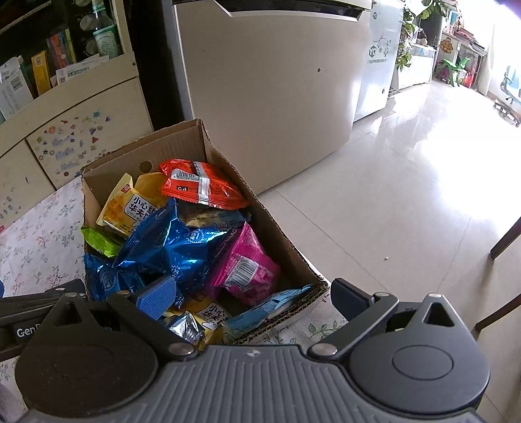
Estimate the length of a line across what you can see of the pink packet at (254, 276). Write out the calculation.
True span ≈ 5.1 cm
Edges: (223, 256), (272, 288)
Span in pixels = √((272 - 223)² + (288 - 256)²) = 59 px
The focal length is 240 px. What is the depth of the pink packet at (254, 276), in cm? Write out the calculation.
Distance from the camera = focal length × true span / span in pixels = 240 × 5.1 / 59 = 20.7 cm
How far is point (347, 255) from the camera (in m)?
0.600
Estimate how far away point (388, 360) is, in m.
0.047
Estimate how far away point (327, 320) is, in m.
0.232
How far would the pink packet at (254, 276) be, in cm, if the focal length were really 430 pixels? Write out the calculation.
Distance from the camera = focal length × true span / span in pixels = 430 × 5.1 / 59 = 37.2 cm
